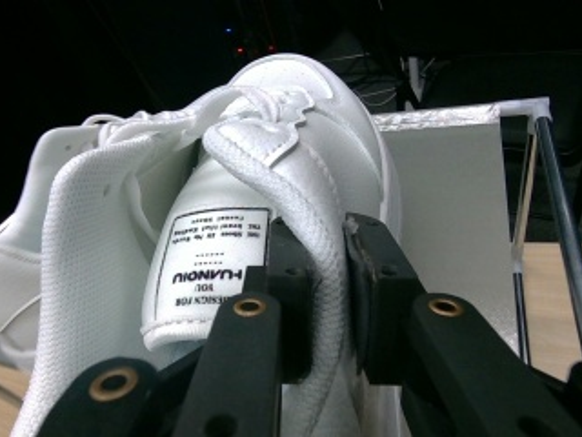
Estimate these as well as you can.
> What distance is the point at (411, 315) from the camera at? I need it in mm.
70 millimetres
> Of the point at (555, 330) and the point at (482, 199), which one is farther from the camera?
the point at (555, 330)
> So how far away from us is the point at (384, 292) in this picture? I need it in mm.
74 millimetres
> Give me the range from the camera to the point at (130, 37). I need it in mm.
1401 millimetres
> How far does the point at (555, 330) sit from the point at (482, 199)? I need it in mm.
202 millimetres
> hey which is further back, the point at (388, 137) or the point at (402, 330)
the point at (388, 137)
